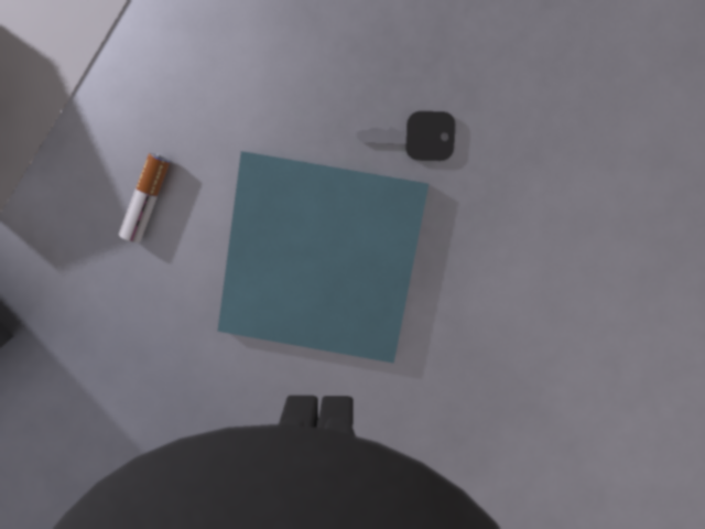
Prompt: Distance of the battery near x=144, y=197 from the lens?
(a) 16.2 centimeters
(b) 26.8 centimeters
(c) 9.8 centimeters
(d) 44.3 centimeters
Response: b

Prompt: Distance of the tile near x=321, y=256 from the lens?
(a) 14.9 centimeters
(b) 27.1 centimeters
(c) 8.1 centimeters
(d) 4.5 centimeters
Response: b

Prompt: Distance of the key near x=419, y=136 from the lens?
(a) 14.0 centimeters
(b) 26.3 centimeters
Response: b

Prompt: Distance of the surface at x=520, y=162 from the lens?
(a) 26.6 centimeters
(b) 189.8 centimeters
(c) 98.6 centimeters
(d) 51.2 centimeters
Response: a

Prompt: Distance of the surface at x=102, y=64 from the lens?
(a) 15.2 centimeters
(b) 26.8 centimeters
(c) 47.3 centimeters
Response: b

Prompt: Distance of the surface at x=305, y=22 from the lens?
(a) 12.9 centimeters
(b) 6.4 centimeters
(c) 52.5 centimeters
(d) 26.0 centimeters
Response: d

